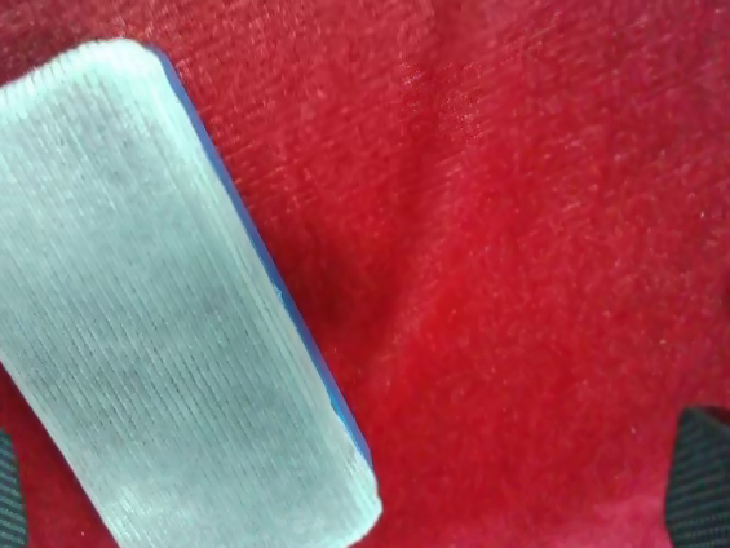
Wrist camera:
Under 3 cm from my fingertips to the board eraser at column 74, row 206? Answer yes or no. No
